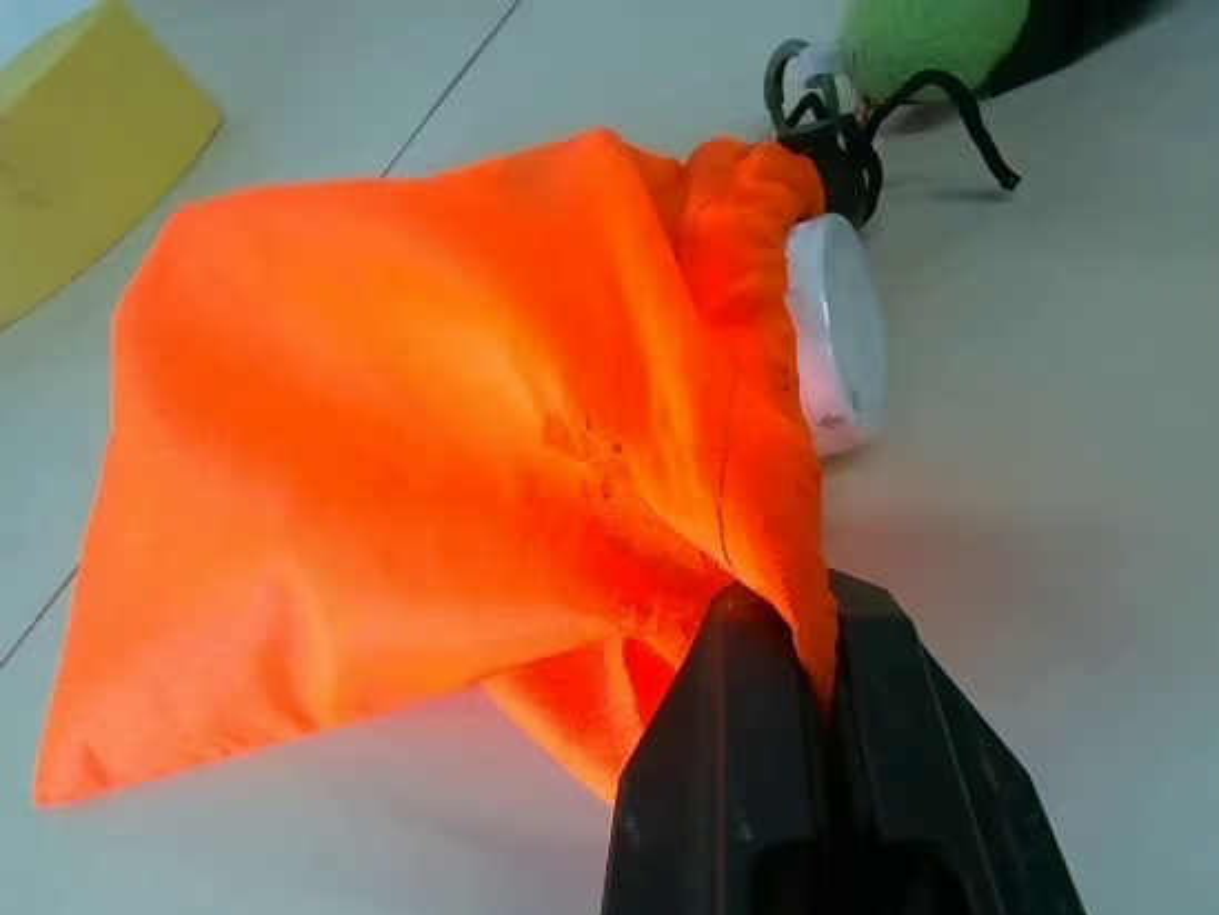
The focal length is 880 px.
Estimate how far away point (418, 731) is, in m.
0.143
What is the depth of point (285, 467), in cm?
14.9
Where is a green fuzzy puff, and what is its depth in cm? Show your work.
Pixel: (891, 38)
Edges: (842, 51), (1009, 51)
Span in pixels = 1009 - 842 = 167 px
Physical span: about 3.3 cm
Distance = focal length * physical span / span in pixels = 880 * 3.3 / 167 = 17.4 cm
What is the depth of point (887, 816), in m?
0.062
